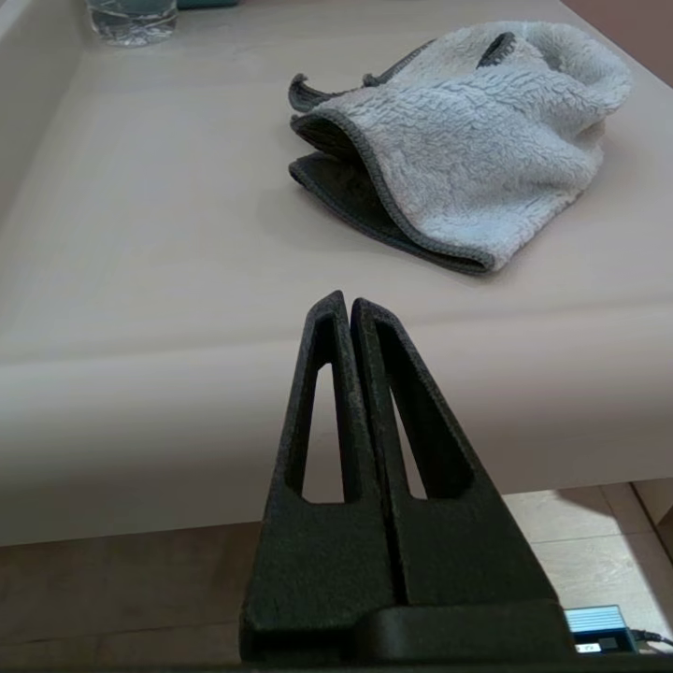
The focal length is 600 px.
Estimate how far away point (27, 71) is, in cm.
33.3
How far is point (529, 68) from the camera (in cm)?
25.3
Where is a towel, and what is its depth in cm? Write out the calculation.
Position in the image: (468, 155)
Endpoints: (316, 195), (613, 111)
Span in the image = √((613 - 316)² + (195 - 111)²) = 309 px
Actual span ≈ 13.4 cm
Depth = focal length · actual span / span in the image = 600 · 13.4 / 309 = 26.0 cm
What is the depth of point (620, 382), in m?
0.211
